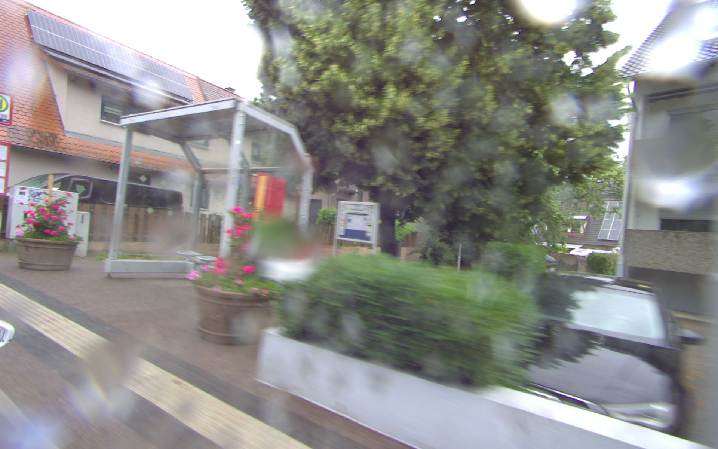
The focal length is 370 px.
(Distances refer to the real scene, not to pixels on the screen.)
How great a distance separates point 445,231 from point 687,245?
7.81 meters

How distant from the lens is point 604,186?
24941 mm

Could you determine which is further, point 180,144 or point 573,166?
point 573,166

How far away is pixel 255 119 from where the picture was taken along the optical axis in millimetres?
4734

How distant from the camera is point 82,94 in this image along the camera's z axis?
12511 mm

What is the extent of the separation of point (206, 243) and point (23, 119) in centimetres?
646

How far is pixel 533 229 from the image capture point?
3098 centimetres

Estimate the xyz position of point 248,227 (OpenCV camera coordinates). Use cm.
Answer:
(-115, -7, 377)

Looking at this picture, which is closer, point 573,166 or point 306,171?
point 306,171

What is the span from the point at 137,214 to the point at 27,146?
4.44 m

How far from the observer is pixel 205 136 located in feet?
20.6

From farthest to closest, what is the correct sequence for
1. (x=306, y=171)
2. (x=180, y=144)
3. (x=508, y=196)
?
(x=508, y=196)
(x=180, y=144)
(x=306, y=171)

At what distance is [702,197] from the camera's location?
1180 centimetres

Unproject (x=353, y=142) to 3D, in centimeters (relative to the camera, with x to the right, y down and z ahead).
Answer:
(-13, -151, 626)

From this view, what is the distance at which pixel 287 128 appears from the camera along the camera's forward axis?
5.23 m

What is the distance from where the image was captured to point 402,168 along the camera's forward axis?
21.2 ft

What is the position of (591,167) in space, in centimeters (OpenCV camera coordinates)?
(549, -154, 875)

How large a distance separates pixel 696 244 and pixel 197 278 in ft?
43.3

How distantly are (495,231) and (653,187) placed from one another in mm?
8190

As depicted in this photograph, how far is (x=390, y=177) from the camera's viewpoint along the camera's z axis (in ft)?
21.5

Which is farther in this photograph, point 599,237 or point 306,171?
point 599,237

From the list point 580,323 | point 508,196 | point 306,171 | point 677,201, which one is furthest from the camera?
point 677,201

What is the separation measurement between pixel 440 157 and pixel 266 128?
3257mm
